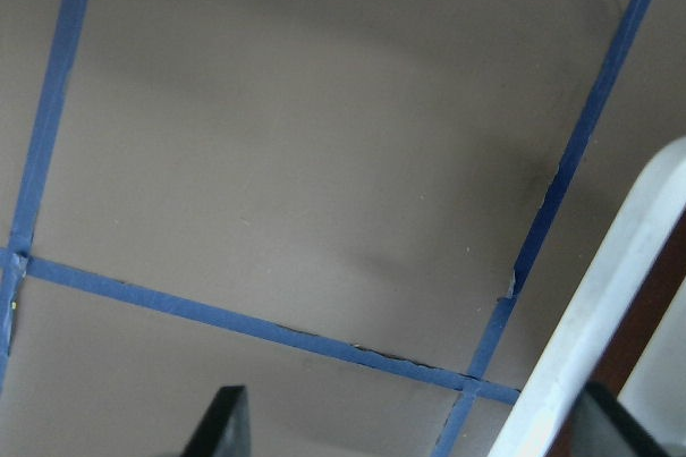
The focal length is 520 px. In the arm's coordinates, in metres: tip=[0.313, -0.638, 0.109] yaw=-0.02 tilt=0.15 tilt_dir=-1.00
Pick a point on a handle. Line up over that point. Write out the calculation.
Handle: at (613, 303)
Going straight down, the gripper lands at: (370, 268)
Gap right in the image ≈ 0.058 m
Gap up in the image ≈ 0.030 m, ignoring height (the point only appears below the landing spot because of the viewpoint)
Image right, in the arm's axes = (cos(yaw), sin(yaw)) = (cos(-0.02), sin(-0.02)) = (1.000, -0.020)
Image up, in the arm's axes = (-sin(yaw), cos(yaw)) = (0.020, 1.000)
Move = gap right × image right + gap up × image up = 0.058 × (1.000, -0.020) + 0.030 × (0.020, 1.000) = (0.059, 0.029) m
Goal = tip + move = (0.313, -0.638) + (0.059, 0.029) = (0.372, -0.609) m
Distance to move = √(0.059² + 0.029²) = 0.066 m
Lined up before moving (within 0.02 m)? 0.066 ≥ 0.02, so no
